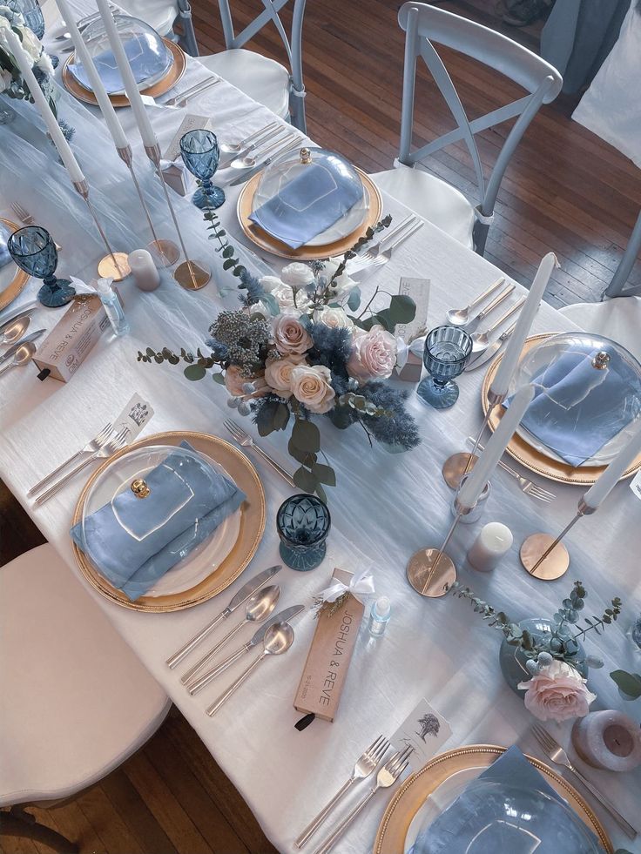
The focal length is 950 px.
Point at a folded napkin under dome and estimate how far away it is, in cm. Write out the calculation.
Position in the image: (154, 515)
Endpoints: (91, 561), (213, 468)
Apparent size = sqrt((213 - 91)^2 + (561 - 468)^2) = 153 px
Real size: about 25.4 cm
Distance = focal length * real size / apparent size = 950 * 25.4 / 153 = 157.7 cm
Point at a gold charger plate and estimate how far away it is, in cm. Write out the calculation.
Position in the image: (229, 561)
Endpoints: (121, 603), (248, 460)
Apparent size = sqrt((248 - 121)^2 + (603 - 460)^2) = 191 px
Real size: about 31.7 cm
Distance = focal length * real size / apparent size = 950 * 31.7 / 191 = 157.7 cm
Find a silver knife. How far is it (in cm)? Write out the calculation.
Position in the image: (243, 648)
Endpoints: (189, 692), (304, 605)
Apparent size = sqrt((304 - 189)^2 + (692 - 605)^2) = 144 px
Real size: about 22.5 cm
Distance = focal length * real size / apparent size = 950 * 22.5 / 144 = 148.4 cm
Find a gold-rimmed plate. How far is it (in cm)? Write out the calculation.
Position in the image: (445, 772)
Endpoints: (389, 802), (576, 790)
Apparent size = sqrt((576 - 389)^2 + (802 - 790)^2) = 187 px
Real size: about 26.8 cm
Distance = focal length * real size / apparent size = 950 * 26.8 / 187 = 136.1 cm
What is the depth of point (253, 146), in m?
2.075
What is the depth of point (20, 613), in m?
1.878
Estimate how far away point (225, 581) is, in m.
1.534
